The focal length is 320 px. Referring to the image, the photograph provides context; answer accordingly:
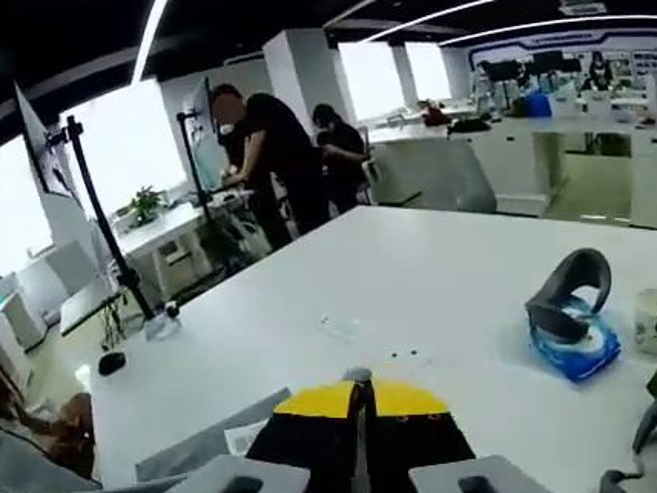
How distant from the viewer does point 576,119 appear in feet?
6.969

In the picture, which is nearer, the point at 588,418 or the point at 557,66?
the point at 588,418

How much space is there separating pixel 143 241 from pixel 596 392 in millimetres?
2521

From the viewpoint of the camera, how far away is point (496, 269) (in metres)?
0.650

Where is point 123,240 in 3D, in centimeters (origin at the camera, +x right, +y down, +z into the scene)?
(-187.9, -3.9, 254.1)

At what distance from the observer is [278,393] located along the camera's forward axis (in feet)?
1.691

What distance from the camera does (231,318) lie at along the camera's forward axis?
2.635 ft

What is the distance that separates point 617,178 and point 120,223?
5.456 meters

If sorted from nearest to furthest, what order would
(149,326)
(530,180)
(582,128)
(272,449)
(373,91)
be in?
1. (272,449)
2. (149,326)
3. (582,128)
4. (530,180)
5. (373,91)

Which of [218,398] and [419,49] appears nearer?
[218,398]

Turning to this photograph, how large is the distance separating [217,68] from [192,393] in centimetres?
528.5

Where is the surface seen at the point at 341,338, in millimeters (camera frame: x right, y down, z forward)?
(24, 179, 615)

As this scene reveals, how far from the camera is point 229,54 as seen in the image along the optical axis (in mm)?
4456

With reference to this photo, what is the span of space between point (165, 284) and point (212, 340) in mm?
1747

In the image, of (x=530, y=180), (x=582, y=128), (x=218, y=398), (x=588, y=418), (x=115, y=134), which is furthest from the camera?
(x=115, y=134)

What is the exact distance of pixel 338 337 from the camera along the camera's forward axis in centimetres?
62.2

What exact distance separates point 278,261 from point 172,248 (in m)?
3.473

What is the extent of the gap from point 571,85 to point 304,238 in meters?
2.993

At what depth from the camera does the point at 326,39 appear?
431.0 cm

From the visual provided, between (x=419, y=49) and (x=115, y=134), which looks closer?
(x=115, y=134)

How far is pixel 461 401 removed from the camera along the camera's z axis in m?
0.393

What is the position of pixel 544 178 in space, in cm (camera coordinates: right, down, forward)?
(184.0, -57.1, 229.4)

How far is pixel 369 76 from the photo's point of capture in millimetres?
5263
